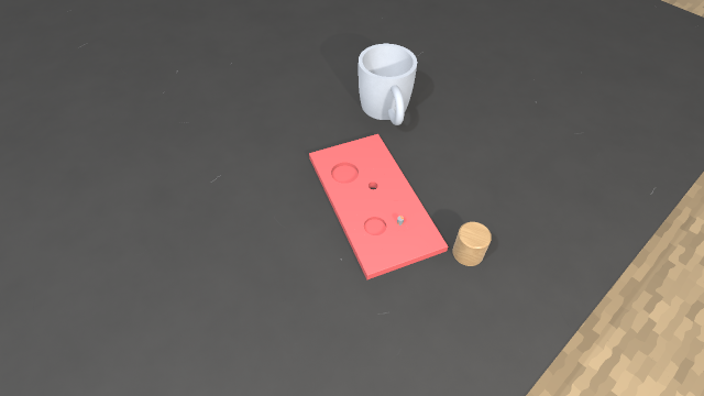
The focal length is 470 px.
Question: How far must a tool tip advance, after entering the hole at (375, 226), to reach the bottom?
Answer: 0.5 centimetres

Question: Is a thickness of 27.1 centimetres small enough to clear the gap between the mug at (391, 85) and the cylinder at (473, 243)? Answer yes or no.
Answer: no

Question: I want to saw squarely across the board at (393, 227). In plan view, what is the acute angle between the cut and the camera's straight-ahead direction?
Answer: 68°

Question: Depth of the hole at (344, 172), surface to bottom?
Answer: 0.6 centimetres

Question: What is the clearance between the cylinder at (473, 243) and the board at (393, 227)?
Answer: 0.6 centimetres

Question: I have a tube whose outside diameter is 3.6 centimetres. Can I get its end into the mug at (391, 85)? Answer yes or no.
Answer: yes

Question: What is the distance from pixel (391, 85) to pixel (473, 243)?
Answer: 22.0 centimetres

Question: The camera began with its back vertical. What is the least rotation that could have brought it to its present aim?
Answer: 52°

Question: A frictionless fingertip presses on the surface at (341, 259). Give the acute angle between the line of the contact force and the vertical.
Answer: 0°

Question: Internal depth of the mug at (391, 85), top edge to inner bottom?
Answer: 6.4 centimetres

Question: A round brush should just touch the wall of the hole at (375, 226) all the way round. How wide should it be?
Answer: 2.4 centimetres

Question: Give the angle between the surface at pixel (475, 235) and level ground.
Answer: 0°

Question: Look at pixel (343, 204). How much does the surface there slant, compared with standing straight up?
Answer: 90°

